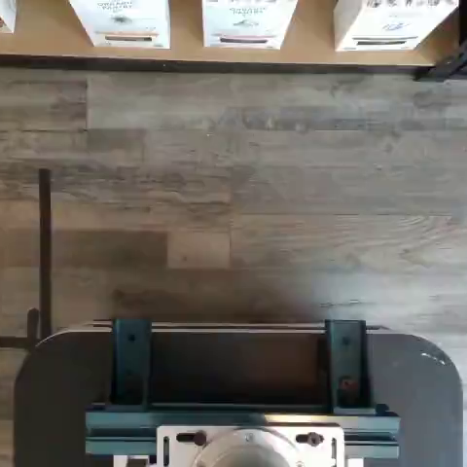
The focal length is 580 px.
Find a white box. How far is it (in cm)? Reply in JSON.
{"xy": [367, 24], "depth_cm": 80.1}
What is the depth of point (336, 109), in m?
0.993
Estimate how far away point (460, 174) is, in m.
0.989
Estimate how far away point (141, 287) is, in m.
0.996
